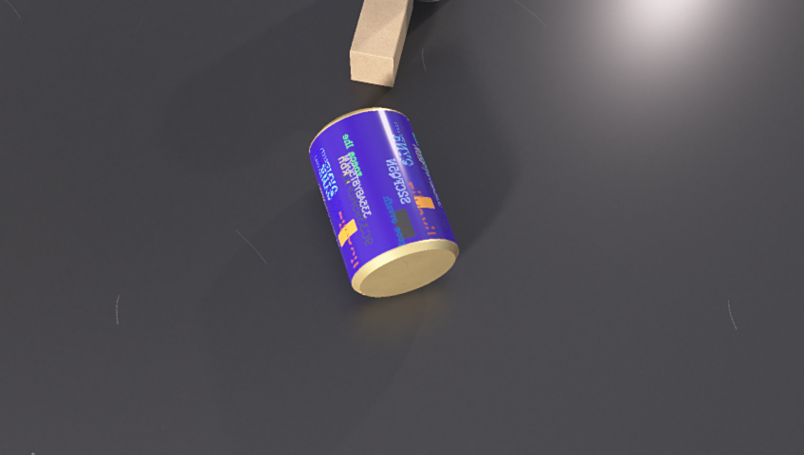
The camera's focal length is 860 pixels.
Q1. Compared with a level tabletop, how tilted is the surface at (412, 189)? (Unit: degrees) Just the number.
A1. 27

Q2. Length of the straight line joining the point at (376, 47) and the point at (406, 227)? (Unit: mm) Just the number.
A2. 170

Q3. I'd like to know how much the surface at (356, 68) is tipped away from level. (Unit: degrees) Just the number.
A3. 90

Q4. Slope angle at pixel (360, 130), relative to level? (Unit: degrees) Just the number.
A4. 4

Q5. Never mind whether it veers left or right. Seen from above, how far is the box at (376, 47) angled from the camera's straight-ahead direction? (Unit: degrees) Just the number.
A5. 9

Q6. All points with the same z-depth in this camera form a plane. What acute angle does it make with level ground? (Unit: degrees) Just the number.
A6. 25

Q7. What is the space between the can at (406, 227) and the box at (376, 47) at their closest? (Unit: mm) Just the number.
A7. 56

